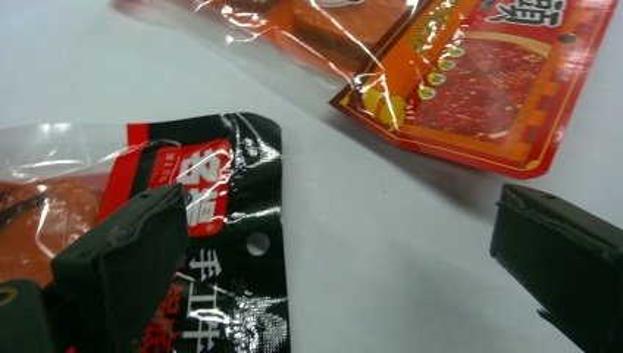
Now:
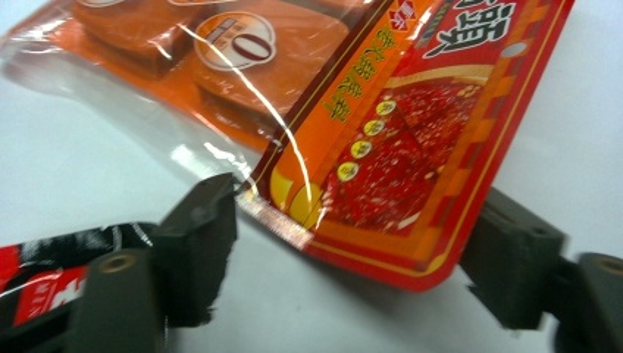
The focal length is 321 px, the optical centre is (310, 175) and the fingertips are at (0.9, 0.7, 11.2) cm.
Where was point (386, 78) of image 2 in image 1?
[454, 29]
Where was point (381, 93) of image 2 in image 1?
[450, 40]
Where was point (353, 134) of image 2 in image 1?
[429, 66]
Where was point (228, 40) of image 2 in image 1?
out of view
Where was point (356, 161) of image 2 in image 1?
[432, 86]
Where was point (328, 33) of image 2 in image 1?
out of view
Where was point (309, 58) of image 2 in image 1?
[392, 4]
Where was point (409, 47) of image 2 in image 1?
[472, 9]
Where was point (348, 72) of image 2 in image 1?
[425, 19]
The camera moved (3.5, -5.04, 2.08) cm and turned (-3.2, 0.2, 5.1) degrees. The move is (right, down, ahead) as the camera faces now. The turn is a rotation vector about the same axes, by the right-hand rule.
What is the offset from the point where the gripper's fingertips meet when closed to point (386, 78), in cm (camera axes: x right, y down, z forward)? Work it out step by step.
Same point in image 1: (454, 29)
Lens distortion: small
With the camera's turn undone = (454, 29) rotated by (3.2, -0.2, -5.1) degrees = (442, -6)
Shift in y = -6 - 78 = -84 px
Pixels from centre = -6 - 175 = -181 px
Depth = (focal length * move down - pixels from centre * move ahead) / shift = (321 * (-5.04) - (-181) * 2.08) / (-84) = (-1617.84 - (-376.48)) / (-84) = -1241.36 / (-84) = 14.8 cm
Right of the camera = (x - centre x) * depth / focal length = (386 - 310) * 14.8 / 321 = 3.5 cm
Down from the camera = (y - centre y) * depth / focal length = (78 - 175) * 14.8 / 321 = -4.5 cm
From the fingertips = (right, down, depth) - fingertips = (3.5, -4.5, 14.8) - (0.9, 0.7, 11.2) = (2.6, -5.2, 3.6) cm
If I closed now, would that point be between the fingertips? no
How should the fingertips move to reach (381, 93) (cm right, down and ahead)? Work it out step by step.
Same point in image 1: (450, 40)
Lens distortion: small
With the camera's turn undone = (450, 40) rotated by (3.2, -0.2, -5.1) degrees = (439, 6)
Shift in y = 6 - 93 = -87 px
Pixels from centre = 6 - 175 = -169 px
Depth = (focal length * move down - pixels from centre * move ahead) / shift = (321 * (-5.04) - (-169) * 2.08) / (-87) = (-1617.84 - (-351.52)) / (-87) = -1266.32 / (-87) = 14.6 cm
Right of the camera = (x - centre x) * depth / focal length = (381 - 310) * 14.6 / 321 = 3.2 cm
Down from the camera = (y - centre y) * depth / focal length = (93 - 175) * 14.6 / 321 = -3.7 cm
From the fingertips = (right, down, depth) - fingertips = (3.2, -3.7, 14.6) - (0.9, 0.7, 11.2) = (2.3, -4.4, 3.4) cm
If I closed now, would that point be between the fingertips? no
